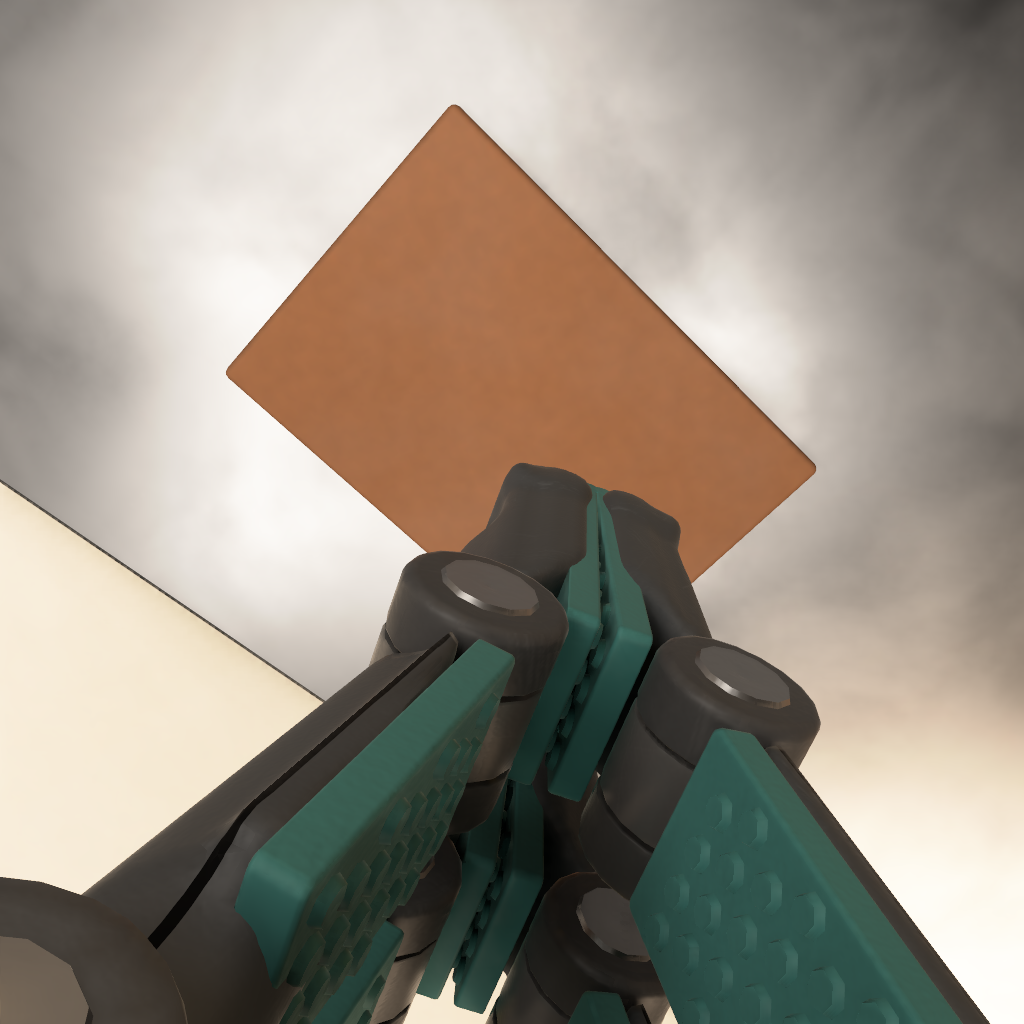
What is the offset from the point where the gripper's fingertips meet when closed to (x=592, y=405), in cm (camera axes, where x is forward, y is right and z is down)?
(12.0, 1.8, -5.1)

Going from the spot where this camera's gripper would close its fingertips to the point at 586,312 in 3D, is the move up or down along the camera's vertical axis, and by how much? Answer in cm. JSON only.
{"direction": "up", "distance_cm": 7.3}

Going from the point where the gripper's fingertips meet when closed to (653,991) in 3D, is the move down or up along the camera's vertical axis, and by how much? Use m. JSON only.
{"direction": "down", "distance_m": 0.022}

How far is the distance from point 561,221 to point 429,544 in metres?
0.091

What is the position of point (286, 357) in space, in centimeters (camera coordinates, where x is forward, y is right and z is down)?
(24.6, -5.8, -4.0)

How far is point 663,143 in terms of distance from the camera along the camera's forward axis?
0.229 meters

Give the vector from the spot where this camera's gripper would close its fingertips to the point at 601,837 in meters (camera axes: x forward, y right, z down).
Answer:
(-0.038, 0.006, 0.007)

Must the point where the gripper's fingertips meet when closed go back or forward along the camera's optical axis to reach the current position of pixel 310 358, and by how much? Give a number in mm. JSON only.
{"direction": "forward", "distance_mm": 119}

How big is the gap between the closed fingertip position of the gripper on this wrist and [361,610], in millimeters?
153

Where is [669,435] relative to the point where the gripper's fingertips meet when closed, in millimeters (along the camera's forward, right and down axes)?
(121, 38, -43)

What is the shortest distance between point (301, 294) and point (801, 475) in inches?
5.37

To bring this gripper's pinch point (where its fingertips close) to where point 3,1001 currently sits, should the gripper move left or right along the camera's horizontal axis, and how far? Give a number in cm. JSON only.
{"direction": "left", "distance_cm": 2.1}

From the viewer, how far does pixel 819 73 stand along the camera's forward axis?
22.3cm

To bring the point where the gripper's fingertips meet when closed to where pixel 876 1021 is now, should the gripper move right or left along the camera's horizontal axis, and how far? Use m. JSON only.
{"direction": "right", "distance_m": 0.019}

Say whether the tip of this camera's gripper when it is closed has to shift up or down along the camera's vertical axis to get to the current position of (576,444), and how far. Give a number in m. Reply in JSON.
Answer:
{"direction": "up", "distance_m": 0.041}

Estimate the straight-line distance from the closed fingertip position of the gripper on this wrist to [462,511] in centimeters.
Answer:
13.4

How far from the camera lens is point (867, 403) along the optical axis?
24.7 cm

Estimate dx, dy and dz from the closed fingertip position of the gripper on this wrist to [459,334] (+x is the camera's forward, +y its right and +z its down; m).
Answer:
(0.115, -0.016, -0.068)

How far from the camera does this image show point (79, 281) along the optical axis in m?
0.246

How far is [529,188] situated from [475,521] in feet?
0.283
